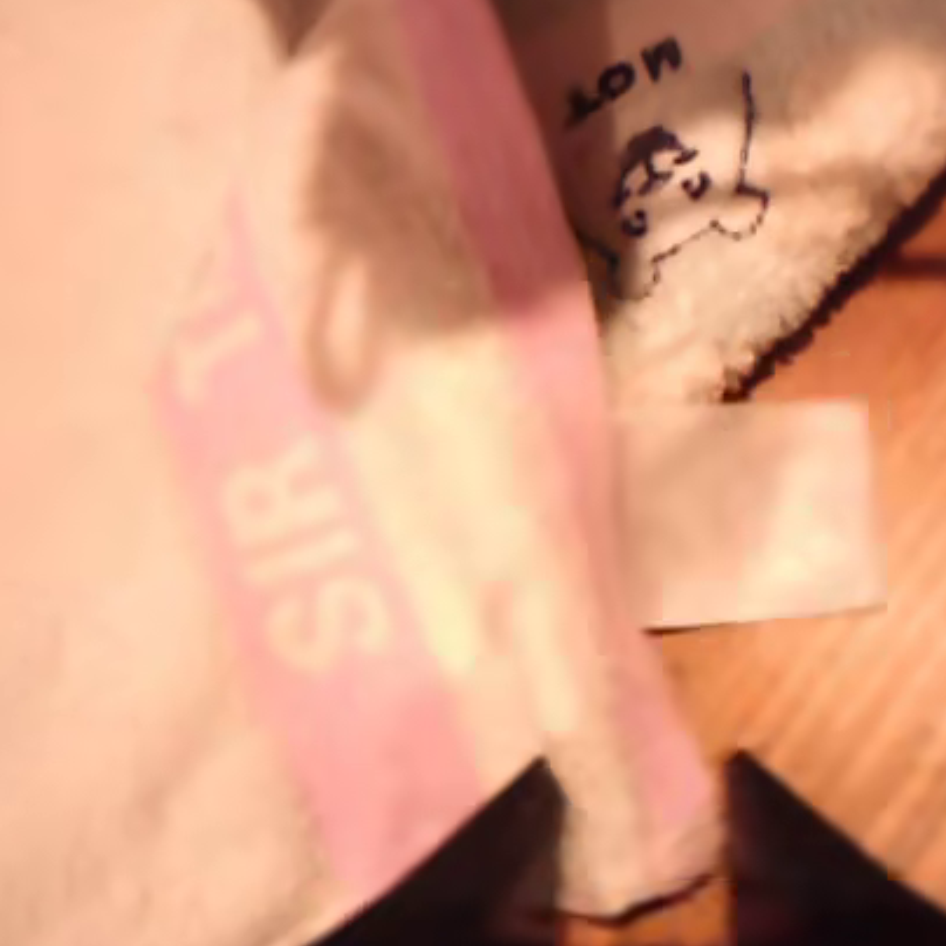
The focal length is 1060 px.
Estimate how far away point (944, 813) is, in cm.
12.9
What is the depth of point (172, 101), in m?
0.180
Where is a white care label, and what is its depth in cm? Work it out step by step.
Position in the image: (755, 509)
Edges: (626, 524), (876, 502)
Apparent size = sqrt((876 - 626)**2 + (524 - 502)**2) = 251 px
Physical size ~ 3.3 cm
Depth = focal length * physical size / apparent size = 1060 * 3.3 / 251 = 13.9 cm
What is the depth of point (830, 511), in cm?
14.0
